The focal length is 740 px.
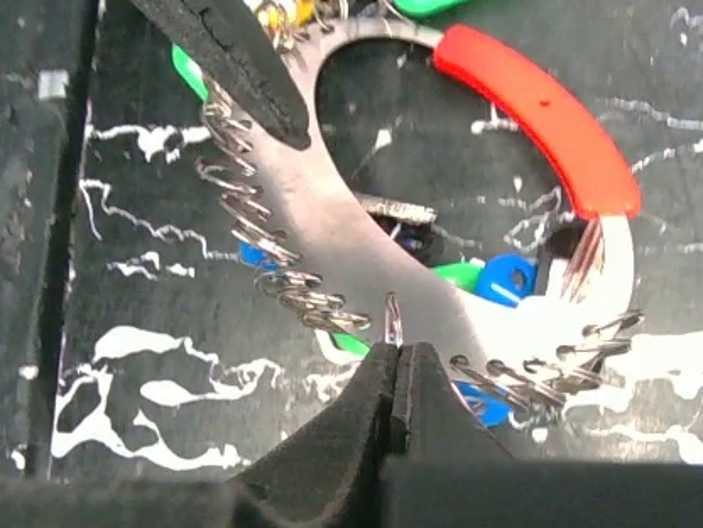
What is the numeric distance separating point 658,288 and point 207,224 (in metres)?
0.14

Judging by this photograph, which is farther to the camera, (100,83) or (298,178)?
(100,83)

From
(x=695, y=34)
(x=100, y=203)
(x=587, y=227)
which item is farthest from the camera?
(x=100, y=203)

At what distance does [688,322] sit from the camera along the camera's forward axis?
0.19m

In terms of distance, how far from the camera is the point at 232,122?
0.19 meters

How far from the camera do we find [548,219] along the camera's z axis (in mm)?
207

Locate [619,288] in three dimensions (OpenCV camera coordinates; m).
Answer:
(0.064, 0.006, 0.169)

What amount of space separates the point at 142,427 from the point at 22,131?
106mm

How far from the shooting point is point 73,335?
235mm

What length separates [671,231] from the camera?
0.652 feet

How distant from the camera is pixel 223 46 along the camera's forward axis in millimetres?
112

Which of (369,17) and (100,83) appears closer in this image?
(369,17)

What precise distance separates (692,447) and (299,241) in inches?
4.65

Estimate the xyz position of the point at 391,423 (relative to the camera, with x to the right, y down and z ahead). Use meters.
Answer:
(0.006, 0.022, 0.100)

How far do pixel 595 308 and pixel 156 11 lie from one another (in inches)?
4.45

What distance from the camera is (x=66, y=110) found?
251mm

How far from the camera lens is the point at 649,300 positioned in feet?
0.65

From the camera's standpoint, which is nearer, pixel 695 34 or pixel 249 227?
pixel 249 227

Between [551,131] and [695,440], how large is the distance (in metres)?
0.09

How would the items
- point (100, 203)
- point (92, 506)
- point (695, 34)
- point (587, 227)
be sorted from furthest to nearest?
point (100, 203) > point (695, 34) > point (587, 227) > point (92, 506)

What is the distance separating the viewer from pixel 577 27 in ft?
0.70

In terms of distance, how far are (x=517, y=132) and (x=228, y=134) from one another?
83 millimetres

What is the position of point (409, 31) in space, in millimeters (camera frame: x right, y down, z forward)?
(18, -70, 222)
